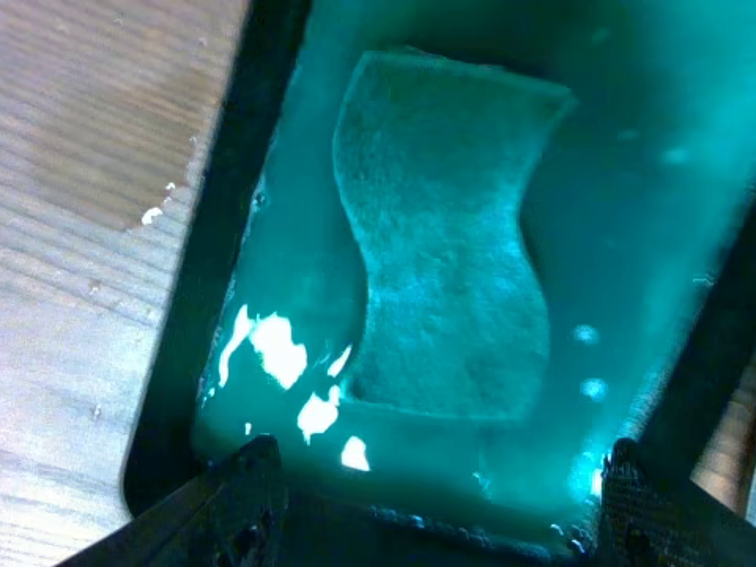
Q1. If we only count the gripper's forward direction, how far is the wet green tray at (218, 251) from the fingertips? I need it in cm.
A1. 9.8

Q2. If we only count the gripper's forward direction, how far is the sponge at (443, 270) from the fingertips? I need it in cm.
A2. 7.8

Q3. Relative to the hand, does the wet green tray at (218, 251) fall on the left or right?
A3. left

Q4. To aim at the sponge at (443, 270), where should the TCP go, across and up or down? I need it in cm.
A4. right 0.0, then up 0.4

